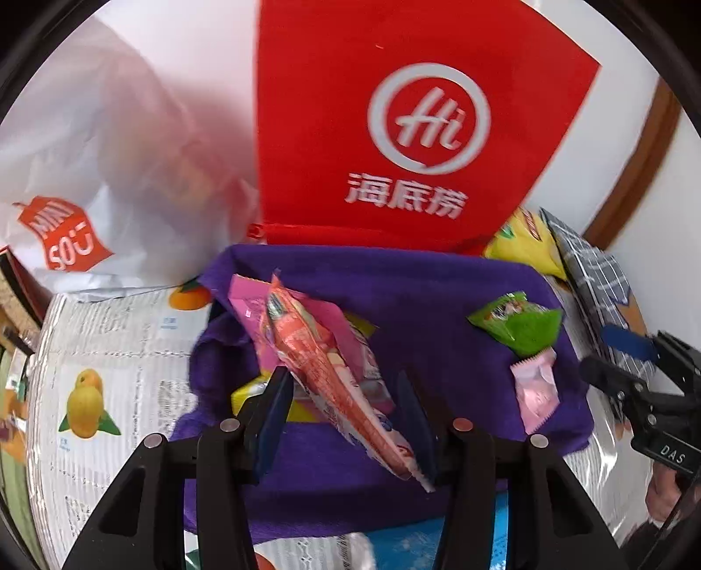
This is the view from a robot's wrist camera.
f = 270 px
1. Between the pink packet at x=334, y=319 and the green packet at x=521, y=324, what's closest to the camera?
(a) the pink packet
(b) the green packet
(a)
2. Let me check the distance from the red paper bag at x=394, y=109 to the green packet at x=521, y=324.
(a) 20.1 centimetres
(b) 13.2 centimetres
(a)
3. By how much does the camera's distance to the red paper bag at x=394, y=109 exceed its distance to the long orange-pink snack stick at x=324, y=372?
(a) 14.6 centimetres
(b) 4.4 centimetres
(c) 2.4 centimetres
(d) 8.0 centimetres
(c)
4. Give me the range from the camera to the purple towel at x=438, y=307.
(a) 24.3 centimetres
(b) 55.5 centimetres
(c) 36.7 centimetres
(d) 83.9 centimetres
(a)
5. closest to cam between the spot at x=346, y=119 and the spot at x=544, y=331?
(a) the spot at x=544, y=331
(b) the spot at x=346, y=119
(b)
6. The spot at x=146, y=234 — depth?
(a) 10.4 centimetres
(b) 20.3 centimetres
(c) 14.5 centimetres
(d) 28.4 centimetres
(c)
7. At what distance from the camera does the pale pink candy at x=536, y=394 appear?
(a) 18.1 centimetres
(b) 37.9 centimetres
(a)
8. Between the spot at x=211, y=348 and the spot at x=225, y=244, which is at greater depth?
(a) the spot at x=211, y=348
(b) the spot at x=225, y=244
(b)
